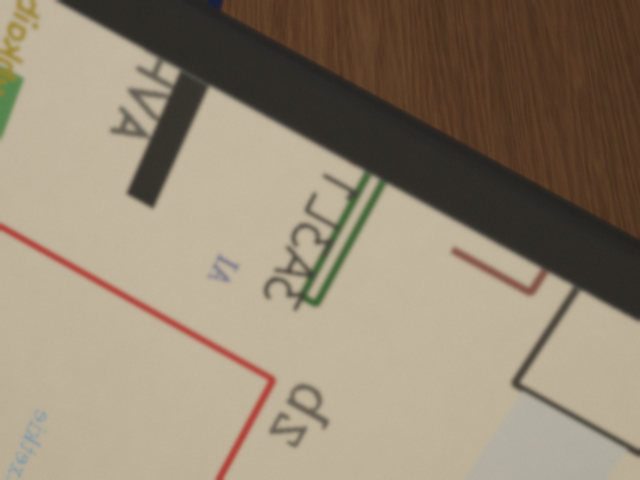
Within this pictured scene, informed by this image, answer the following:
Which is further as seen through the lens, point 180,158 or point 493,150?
point 493,150

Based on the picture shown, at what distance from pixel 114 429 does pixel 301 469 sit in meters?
0.033

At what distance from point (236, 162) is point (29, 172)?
0.034 meters

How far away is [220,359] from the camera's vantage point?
173mm

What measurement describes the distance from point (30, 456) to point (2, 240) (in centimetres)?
4.0

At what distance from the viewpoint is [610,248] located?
15.4cm

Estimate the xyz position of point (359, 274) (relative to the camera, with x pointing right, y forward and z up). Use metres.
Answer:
(0.006, 0.163, -0.005)

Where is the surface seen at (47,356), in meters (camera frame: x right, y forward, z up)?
(-0.046, 0.180, -0.020)

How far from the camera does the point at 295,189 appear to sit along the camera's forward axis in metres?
0.161

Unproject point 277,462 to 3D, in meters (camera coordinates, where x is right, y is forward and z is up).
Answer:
(-0.007, 0.177, -0.037)

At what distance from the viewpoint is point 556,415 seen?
0.535 feet

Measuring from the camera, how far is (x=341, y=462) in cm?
17.4

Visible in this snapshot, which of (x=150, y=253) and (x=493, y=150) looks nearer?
(x=150, y=253)

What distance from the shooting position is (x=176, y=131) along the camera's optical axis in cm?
16.2

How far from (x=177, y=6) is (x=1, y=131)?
36mm

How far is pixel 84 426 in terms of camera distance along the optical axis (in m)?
0.183

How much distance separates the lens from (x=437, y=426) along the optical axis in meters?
0.168

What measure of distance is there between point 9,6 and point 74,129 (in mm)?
21

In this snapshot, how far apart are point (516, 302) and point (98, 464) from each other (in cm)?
7.8

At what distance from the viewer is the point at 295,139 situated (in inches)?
6.24

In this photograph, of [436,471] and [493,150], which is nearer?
[436,471]
